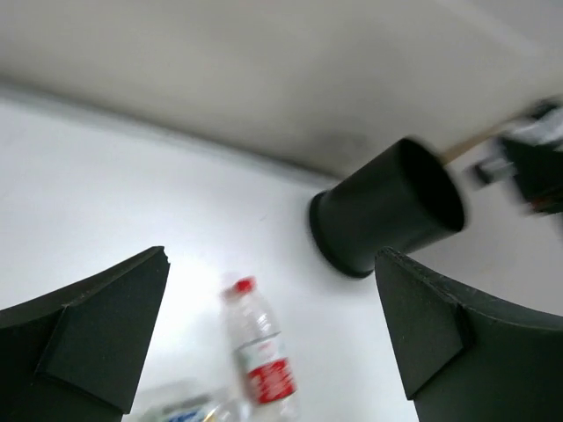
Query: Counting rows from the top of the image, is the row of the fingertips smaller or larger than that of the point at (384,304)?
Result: Smaller
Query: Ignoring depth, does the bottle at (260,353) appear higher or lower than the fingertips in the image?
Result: Lower
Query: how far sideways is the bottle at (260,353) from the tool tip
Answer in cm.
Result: Left 2.9 centimetres
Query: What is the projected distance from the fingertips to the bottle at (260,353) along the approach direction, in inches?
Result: 3.3 inches
